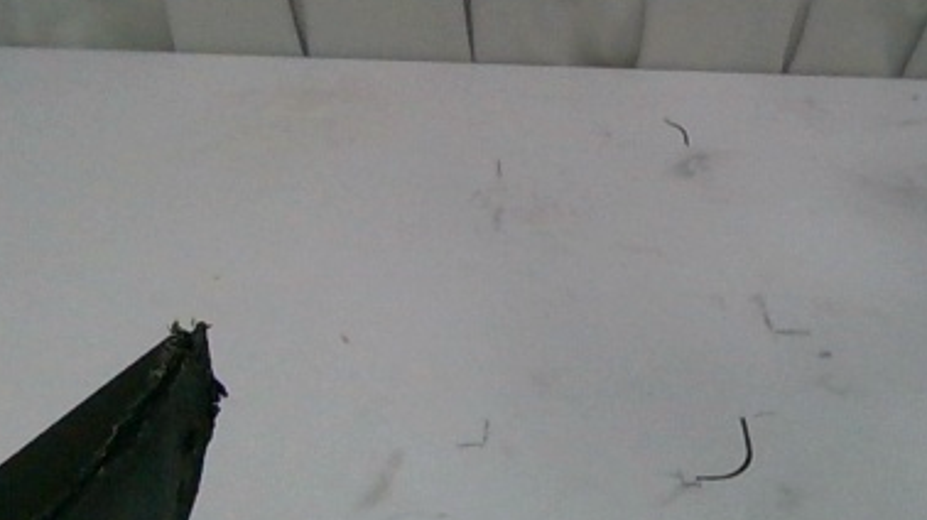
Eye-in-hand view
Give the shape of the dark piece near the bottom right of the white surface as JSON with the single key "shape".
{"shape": "curved, like a hook or letter J"}
Does pointing the jaws straight at the thin curved black scrap at column 727, row 459 require an upward or a downward shift in the gripper camera image?
down
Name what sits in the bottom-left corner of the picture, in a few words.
dark, worn gripper finger
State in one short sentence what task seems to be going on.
A gripper seems to be working over a white surface with small thin dark pieces on it, perhaps to pick them up.
